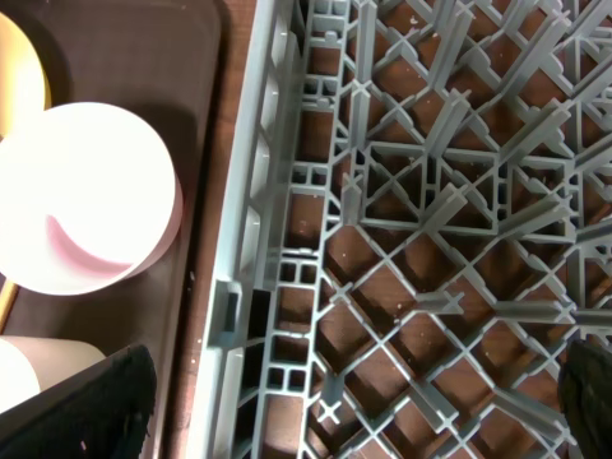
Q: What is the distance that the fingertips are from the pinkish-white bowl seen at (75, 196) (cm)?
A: 27.8
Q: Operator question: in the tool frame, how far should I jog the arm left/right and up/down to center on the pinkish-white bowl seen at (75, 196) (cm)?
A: left 19.4; down 2.8
